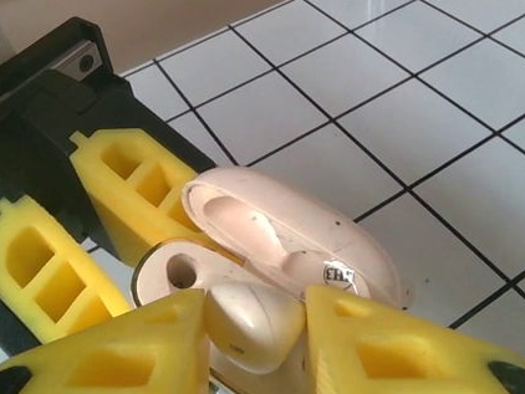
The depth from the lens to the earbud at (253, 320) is 0.083 metres.
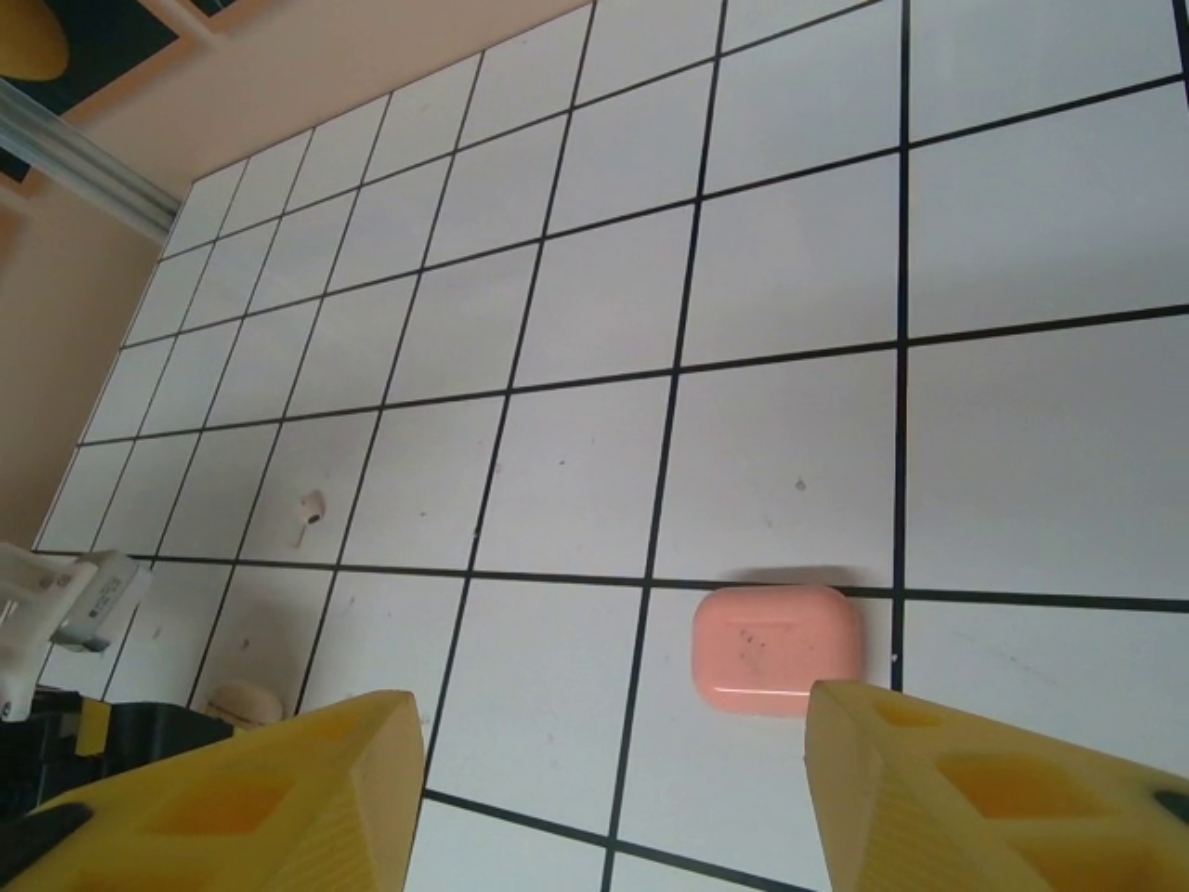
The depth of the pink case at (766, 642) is 0.254 metres.
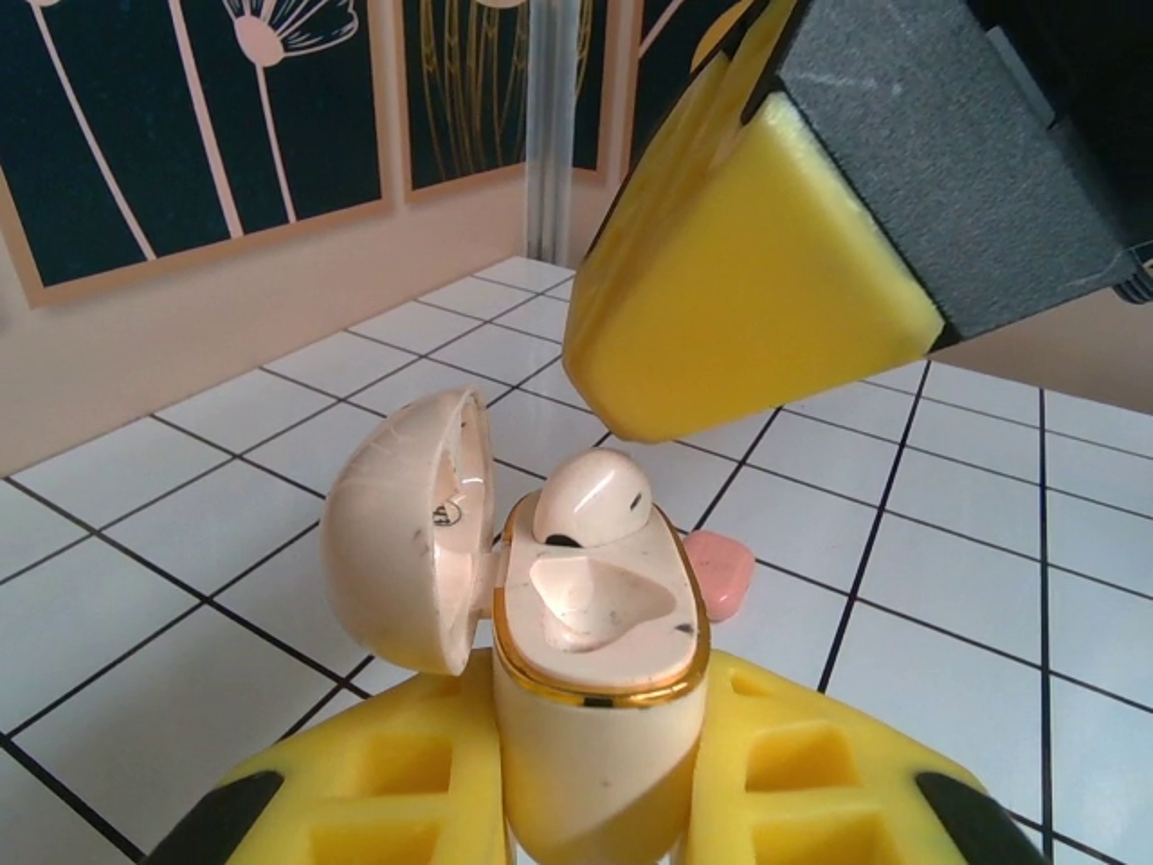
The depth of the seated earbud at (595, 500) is 0.087 metres.
